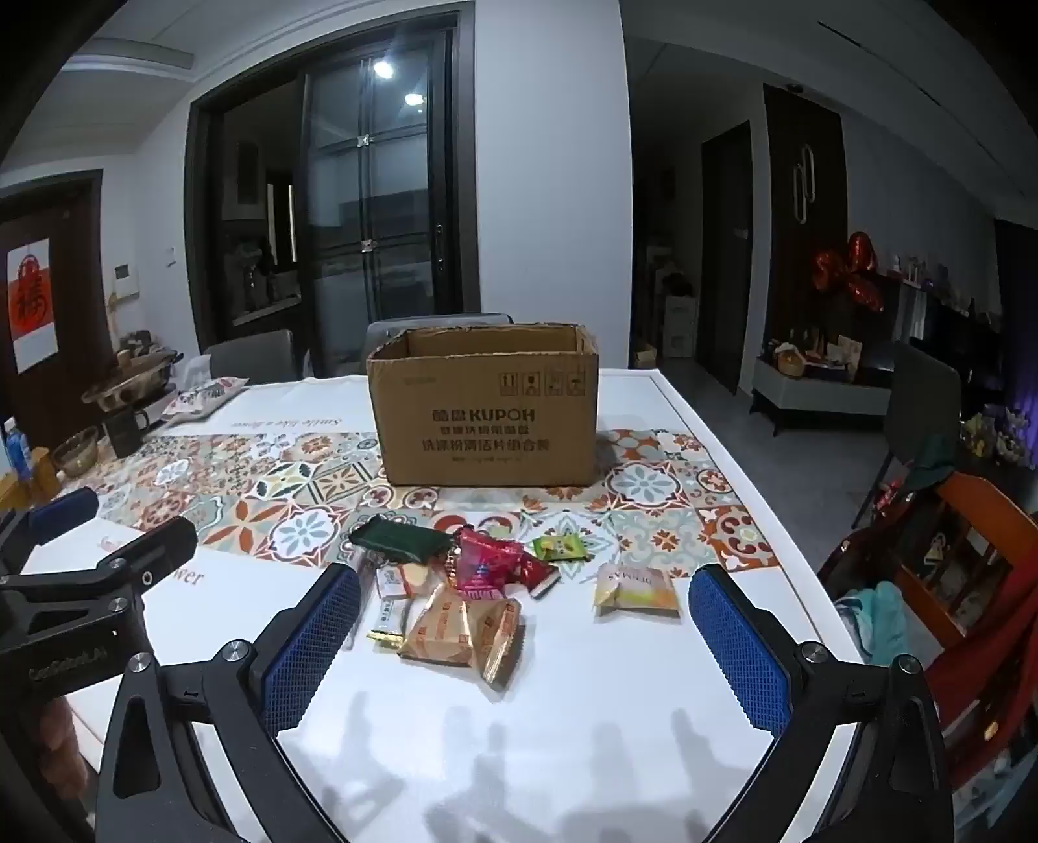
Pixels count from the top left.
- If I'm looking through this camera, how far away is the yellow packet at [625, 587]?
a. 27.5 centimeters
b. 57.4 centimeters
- a.
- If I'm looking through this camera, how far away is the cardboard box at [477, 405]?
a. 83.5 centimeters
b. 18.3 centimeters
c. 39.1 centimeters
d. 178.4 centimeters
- c.
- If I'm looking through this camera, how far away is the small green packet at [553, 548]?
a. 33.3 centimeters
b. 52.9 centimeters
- a.
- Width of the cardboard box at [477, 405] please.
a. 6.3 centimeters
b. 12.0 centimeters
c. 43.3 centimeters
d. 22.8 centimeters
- d.
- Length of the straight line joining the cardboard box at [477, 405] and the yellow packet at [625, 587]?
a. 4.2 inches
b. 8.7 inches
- b.
